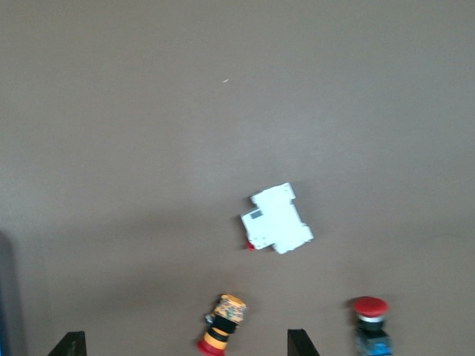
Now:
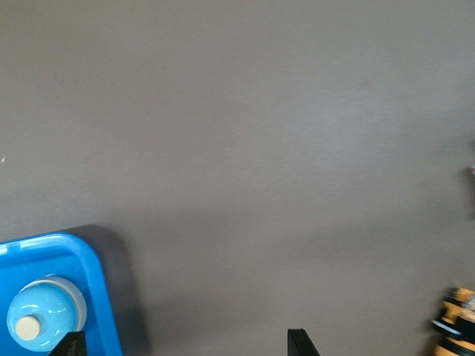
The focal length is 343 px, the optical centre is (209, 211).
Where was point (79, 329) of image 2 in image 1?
out of view
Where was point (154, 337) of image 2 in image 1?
[25, 308]
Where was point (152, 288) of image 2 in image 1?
[25, 274]
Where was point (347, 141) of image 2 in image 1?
[160, 190]
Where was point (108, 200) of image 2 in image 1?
[0, 211]
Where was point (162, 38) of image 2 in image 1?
[44, 107]
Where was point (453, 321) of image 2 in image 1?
[213, 315]
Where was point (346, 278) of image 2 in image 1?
[154, 281]
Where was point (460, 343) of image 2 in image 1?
[217, 330]
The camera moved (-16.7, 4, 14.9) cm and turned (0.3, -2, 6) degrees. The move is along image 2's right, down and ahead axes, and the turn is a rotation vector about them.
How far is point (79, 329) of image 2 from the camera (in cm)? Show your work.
Same point in image 1: out of view, so can't triangulate
Depth by eye ≈ 30.3 cm
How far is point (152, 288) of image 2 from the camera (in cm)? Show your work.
Same point in image 1: (25, 274)
Lens distortion: small
Corrected for the turn = (25, 274) rotated by (-0.3, 2, -6) degrees = (47, 293)
Disparity in x = 47 − 152 = -105 px
Pixels from centre = 47 − 209 = -162 px
Depth = (focal length × move right − pixels from centre × move ahead) / disparity = (343 × (-16.7) − (-162) × 14.9) / (-105) = (-5728.1 − (-2413.8)) / (-105) = -3314.3 / (-105) = 31.6 cm
